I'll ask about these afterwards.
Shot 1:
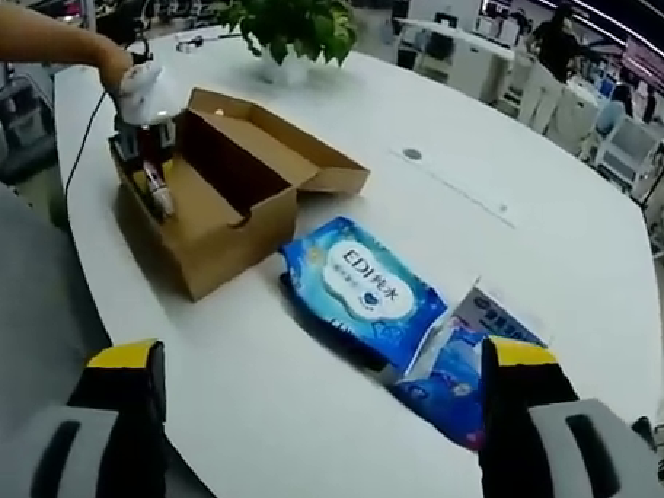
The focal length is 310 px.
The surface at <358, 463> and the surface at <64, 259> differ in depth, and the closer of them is the surface at <358, 463>.
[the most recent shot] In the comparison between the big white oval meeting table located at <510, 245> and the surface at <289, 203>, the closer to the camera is the surface at <289, 203>.
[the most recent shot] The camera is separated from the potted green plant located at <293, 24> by 601mm.
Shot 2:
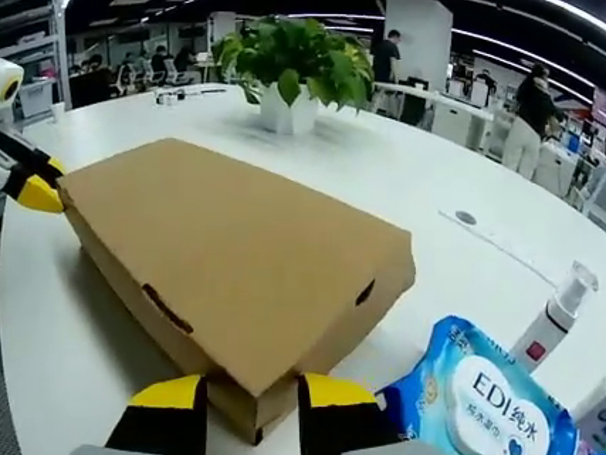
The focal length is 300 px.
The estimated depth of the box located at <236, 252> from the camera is 151mm.
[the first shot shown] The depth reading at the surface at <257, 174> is 375mm.
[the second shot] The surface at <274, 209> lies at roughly 187mm from the camera.
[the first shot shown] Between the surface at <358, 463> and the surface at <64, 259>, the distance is 451mm.
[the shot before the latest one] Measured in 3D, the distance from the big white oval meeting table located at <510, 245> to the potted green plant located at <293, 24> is 690mm.
